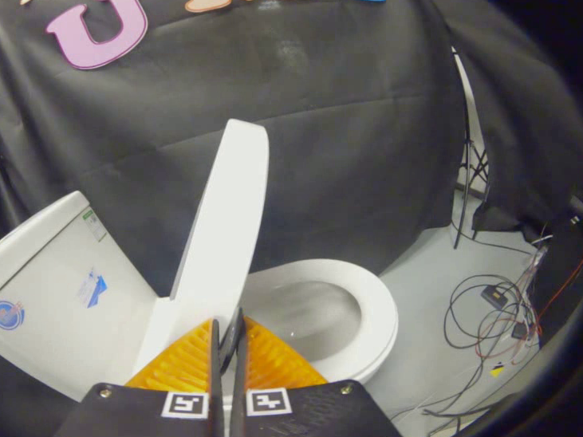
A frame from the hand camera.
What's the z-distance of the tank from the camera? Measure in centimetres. 20.8
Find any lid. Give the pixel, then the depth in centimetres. (x=223, y=222), 13.1 cm
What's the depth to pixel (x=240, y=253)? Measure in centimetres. 13.1
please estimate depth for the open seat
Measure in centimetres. 35.5
